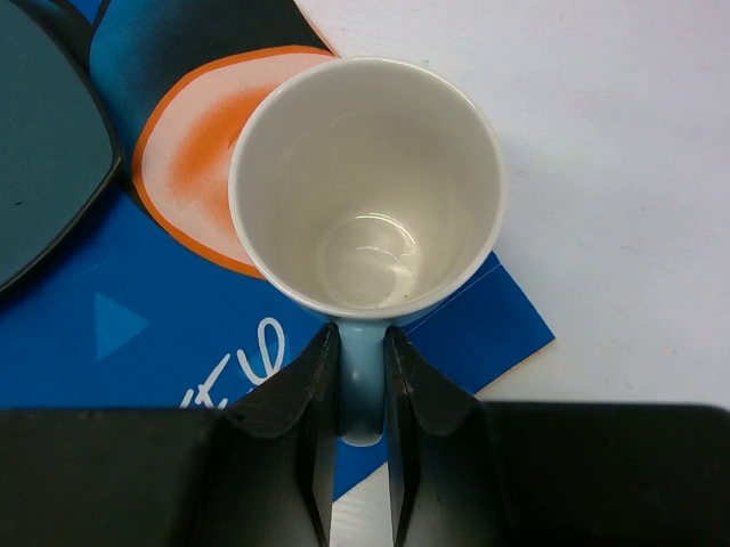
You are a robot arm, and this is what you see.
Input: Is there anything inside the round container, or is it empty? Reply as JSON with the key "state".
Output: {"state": "empty"}
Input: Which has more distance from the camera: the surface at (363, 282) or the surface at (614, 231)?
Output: the surface at (614, 231)
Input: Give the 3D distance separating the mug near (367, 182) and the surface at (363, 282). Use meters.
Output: about 0.039m
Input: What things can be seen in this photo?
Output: A pale mug with a light blue handle, black gripper fingers, a blue printed sheet with orange and white markings, a dark rounded object and a white surface are in view.
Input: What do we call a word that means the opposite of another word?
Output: A word that means the opposite of another is called an antonym.
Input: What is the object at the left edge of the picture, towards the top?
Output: It is a dark grey-green, flat-looking object with a rounded black edge, only partly in view.
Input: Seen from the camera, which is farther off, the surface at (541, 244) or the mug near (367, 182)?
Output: the surface at (541, 244)
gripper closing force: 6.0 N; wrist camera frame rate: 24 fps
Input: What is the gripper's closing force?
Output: 6.0 N
